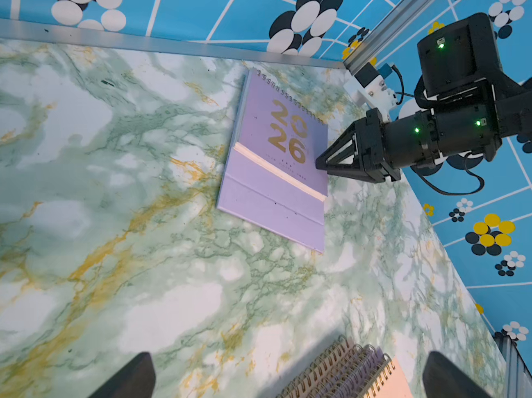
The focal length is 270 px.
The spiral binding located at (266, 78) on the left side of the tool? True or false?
True.
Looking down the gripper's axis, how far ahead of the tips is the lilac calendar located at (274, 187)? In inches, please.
Around 10.3 inches.
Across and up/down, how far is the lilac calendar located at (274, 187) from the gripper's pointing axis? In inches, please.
0.4 inches left; 1.7 inches down.
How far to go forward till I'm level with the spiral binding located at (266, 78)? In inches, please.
Around 15.7 inches.
